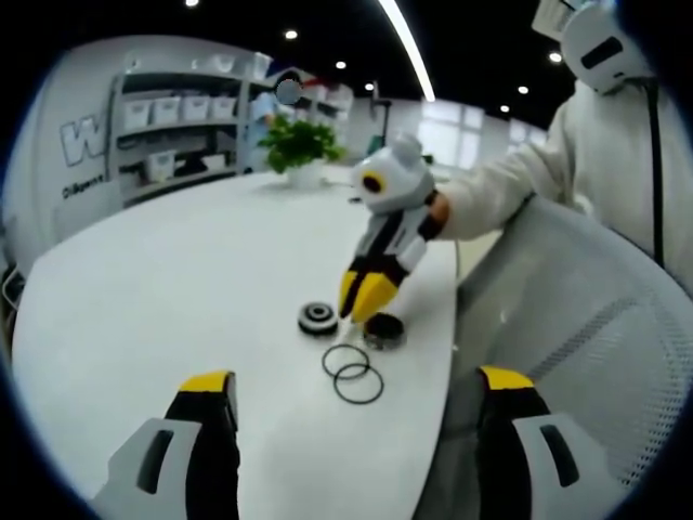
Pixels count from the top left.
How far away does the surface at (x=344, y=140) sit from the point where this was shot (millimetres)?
4421

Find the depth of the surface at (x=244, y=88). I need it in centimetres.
170.8

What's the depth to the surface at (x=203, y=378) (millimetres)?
80

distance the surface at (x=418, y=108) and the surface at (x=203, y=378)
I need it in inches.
214.4

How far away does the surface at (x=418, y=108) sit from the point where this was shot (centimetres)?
400.9

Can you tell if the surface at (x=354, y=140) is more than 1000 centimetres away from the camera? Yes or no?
No

